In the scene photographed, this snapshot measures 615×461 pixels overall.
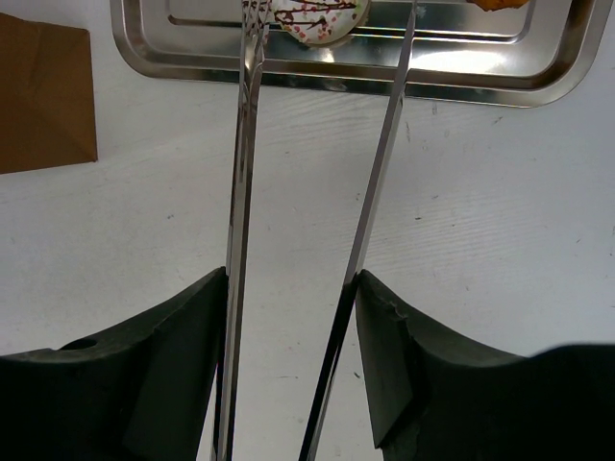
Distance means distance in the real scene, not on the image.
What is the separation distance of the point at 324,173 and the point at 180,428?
24.3cm

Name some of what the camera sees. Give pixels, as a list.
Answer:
- pale speckled round [317, 14]
- orange pastry [500, 3]

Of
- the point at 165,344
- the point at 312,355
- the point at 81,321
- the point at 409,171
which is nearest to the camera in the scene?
the point at 165,344

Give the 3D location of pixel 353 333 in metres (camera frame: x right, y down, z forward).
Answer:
(0.043, 0.092, 0.353)

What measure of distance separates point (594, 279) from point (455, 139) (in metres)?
0.157

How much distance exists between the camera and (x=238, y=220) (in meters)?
0.341

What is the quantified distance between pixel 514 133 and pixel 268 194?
0.197 metres

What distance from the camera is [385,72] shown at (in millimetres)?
275

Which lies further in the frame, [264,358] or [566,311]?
[264,358]

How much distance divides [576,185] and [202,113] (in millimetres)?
298

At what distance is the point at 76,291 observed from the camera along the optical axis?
40.8 cm

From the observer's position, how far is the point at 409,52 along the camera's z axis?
26.9 centimetres

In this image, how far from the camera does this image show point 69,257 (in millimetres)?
395

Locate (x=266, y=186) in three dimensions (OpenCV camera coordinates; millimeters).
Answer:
(-35, -43, 325)

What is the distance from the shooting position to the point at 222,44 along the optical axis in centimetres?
29.4

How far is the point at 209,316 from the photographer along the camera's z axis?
121 millimetres

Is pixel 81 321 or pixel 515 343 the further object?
pixel 81 321

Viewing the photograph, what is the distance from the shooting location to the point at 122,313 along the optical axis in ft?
1.326
